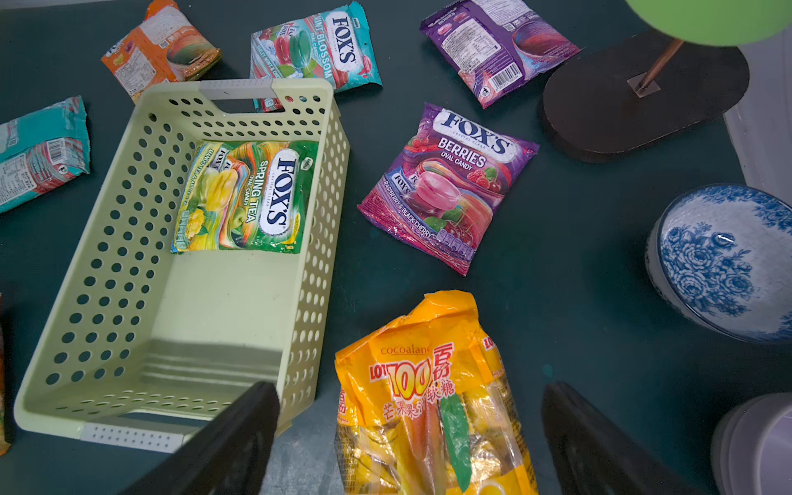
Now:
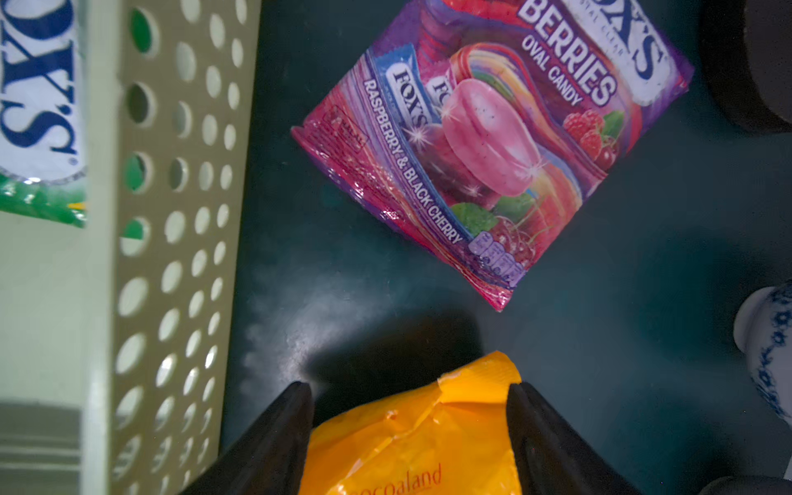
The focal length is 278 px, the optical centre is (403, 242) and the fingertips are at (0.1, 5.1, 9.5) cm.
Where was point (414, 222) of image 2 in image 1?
[408, 231]
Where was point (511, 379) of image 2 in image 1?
[466, 297]
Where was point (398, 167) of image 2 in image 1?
[399, 208]
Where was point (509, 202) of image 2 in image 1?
[449, 213]
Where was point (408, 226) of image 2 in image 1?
[406, 234]
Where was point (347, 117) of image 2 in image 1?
[377, 195]
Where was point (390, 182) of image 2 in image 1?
[396, 216]
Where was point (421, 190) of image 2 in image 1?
[409, 216]
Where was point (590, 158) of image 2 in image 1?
[485, 188]
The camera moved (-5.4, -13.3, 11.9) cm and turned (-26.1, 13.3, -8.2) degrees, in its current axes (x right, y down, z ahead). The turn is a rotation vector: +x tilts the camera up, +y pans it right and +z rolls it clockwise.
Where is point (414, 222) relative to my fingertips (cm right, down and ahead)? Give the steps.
Same point in image 1: (408, 231)
Lens distortion: small
Corrected for the turn = (408, 231) rotated by (26.1, -13.3, 8.2) degrees = (350, 86)
Shift in y = 86 − 222 = -136 px
Pixels from centre = 86 − 242 = -156 px
Depth = (focal length × move down − pixels from centre × move ahead) ÷ shift = (278 × (-13.3) − (-156) × 11.9) ÷ (-136) = (-3697.4 − (-1856.4)) ÷ (-136) = -1841 ÷ (-136) = 13.5 cm
Right of the camera = (x − centre x) × depth ÷ focal length = (414 − 403) × 13.5 ÷ 278 = 0.5 cm
Down from the camera = (y − centre y) × depth ÷ focal length = (222 − 242) × 13.5 ÷ 278 = -1.0 cm
From the fingertips = (right, down, depth) − fingertips = (0.5, -1.0, 13.5) − (0.1, 5.1, 9.5) = (0.4, -6.1, 4.0) cm
Between the fingers? no
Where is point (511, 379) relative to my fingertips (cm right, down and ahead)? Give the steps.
Same point in image 1: (466, 297)
Lens distortion: small
Corrected for the turn = (466, 297) rotated by (26.1, -13.3, 8.2) degrees = (401, 172)
Shift in y = 172 − 379 = -207 px
Pixels from centre = 172 − 242 = -70 px
Depth = (focal length × move down − pixels from centre × move ahead) ÷ shift = (278 × (-13.3) − (-70) × 11.9) ÷ (-207) = (-3697.4 − (-833)) ÷ (-207) = -2864.4 ÷ (-207) = 13.8 cm
Right of the camera ≈ 5.4 cm
Down from the camera ≈ 6.4 cm
From the fingertips = (right, down, depth) − fingertips = (5.4, 6.4, 13.8) − (0.1, 5.1, 9.5) = (5.3, 1.3, 4.3) cm
Between the fingers? no
